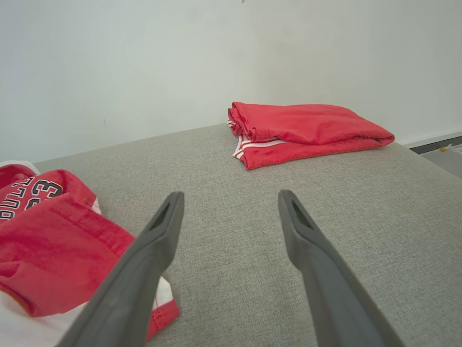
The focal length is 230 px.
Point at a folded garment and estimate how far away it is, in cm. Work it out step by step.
Pixel: (307, 127)
Opposite edges: (236, 135), (394, 139)
Apparent size = √((394 − 236)² + (139 − 135)²) = 158 px
Real size ≈ 22.5 cm
Depth = focal length × real size ÷ apparent size = 230 × 22.5 ÷ 158 = 32.8 cm
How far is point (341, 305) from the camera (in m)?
0.063
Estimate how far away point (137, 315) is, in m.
0.063
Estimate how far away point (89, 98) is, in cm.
53.5
